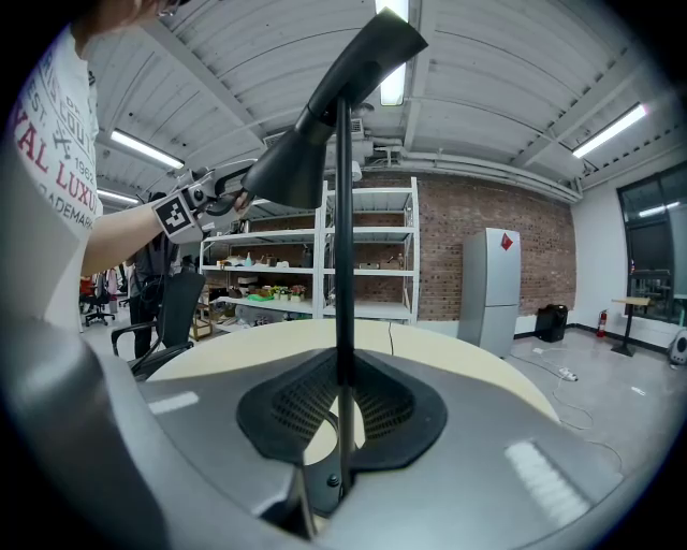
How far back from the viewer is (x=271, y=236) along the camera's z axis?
1845 millimetres

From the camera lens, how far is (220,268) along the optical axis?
1903mm

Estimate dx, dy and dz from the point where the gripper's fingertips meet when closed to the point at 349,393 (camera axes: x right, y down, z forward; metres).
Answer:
(0.009, 0.032, -0.008)

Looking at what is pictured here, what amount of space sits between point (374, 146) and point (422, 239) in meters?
1.40

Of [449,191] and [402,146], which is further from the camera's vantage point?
[449,191]

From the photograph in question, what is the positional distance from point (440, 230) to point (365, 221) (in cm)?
107.3

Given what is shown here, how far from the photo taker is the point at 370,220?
2.21m

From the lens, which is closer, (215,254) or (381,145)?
(381,145)

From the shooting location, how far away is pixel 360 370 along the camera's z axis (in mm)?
94

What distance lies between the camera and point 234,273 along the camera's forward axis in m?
2.54

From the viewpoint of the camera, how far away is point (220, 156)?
6.604 ft

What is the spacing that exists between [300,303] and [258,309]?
83.1 cm

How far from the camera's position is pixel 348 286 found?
0.10 metres

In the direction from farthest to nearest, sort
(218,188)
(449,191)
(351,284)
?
1. (449,191)
2. (218,188)
3. (351,284)

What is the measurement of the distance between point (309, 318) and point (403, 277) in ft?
4.58

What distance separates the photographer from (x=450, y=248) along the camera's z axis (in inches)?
79.53

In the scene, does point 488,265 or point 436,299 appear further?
point 436,299

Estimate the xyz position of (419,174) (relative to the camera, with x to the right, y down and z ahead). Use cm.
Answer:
(109.7, -148.1, 210.8)

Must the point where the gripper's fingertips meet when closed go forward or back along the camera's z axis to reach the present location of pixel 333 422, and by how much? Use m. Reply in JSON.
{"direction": "forward", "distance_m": 0.111}

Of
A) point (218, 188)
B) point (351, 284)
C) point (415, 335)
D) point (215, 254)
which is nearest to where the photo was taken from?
point (351, 284)

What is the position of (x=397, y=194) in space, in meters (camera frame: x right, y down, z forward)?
(0.555, -0.843, 1.615)

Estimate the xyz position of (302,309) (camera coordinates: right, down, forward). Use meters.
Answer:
(-0.482, 0.406, 1.703)

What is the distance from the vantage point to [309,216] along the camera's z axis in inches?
90.65

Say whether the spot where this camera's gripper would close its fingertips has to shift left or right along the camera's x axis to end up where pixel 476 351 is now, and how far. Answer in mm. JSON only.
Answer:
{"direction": "right", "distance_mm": 464}

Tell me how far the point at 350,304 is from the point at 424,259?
2276 millimetres

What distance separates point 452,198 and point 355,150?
1528 mm

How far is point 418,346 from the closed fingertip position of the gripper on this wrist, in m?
0.56
